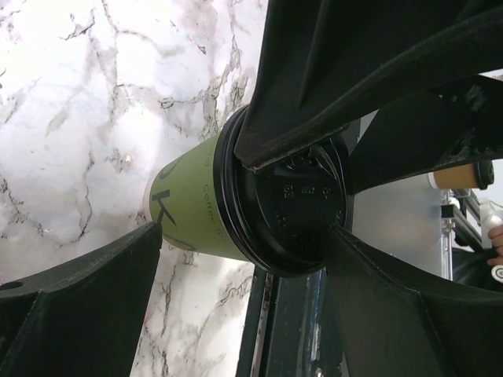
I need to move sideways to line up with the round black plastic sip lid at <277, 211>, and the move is 1.6 centimetres to the right.
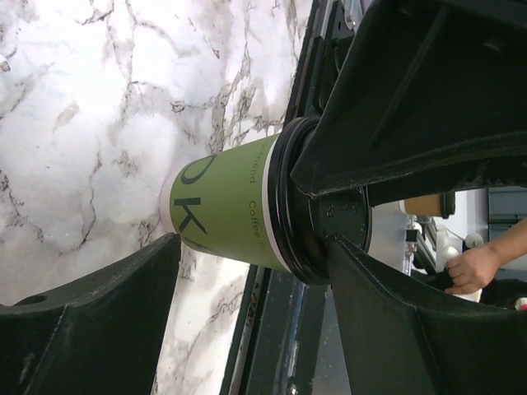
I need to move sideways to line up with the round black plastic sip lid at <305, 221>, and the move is 2.4 centimetres to the right.
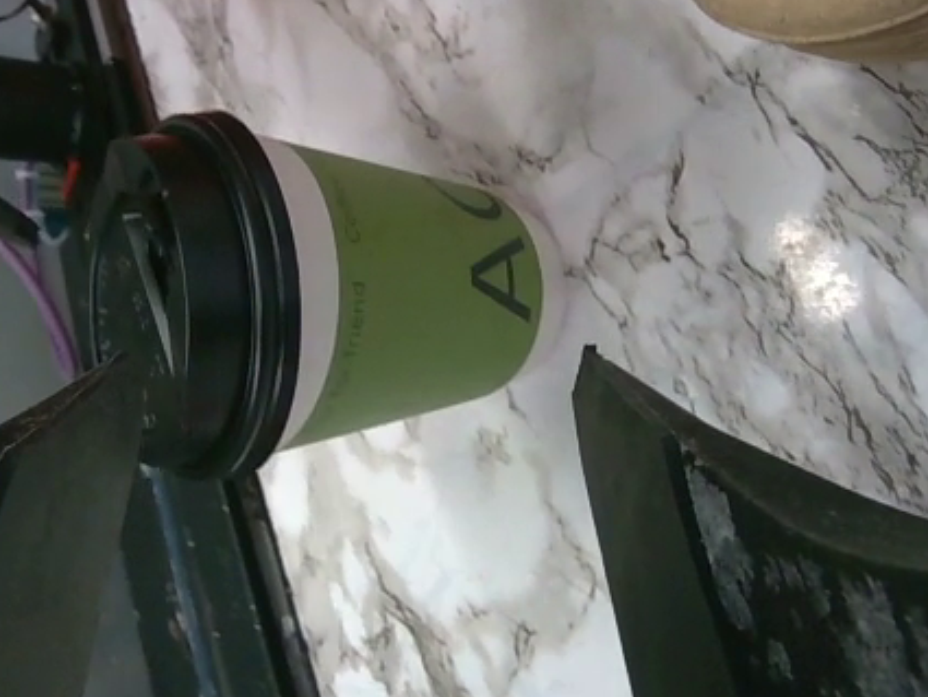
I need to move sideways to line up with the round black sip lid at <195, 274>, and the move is 3.4 centimetres to the left.
